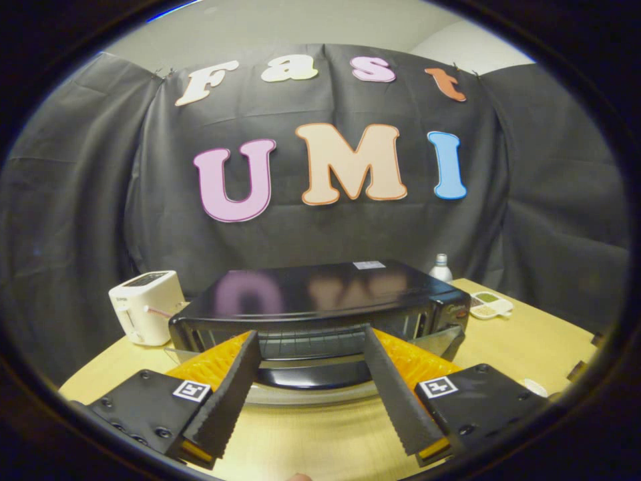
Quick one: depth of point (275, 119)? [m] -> 0.617
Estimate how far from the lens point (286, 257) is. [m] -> 0.688
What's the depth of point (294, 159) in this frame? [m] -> 0.642
